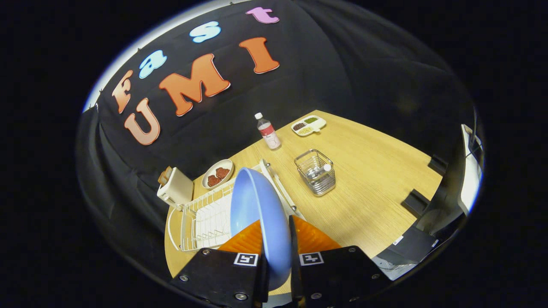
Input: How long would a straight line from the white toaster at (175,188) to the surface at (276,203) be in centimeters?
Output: 59.1
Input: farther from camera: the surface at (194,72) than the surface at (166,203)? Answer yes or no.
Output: no
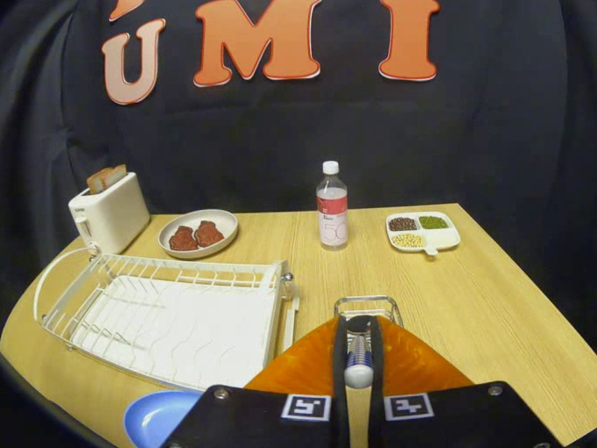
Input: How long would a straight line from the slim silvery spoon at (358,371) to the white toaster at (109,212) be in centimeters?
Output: 65.1
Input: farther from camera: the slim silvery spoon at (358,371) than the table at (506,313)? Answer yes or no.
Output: no
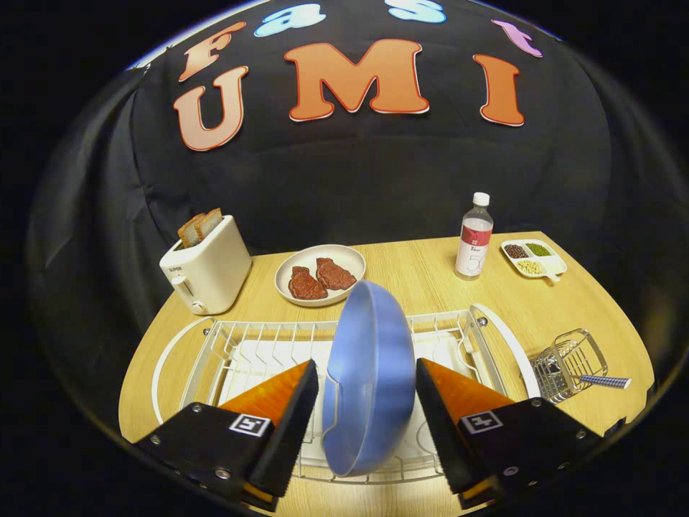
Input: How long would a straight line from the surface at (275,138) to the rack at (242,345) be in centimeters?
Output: 55.1
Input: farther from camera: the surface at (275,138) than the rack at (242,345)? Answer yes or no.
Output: yes
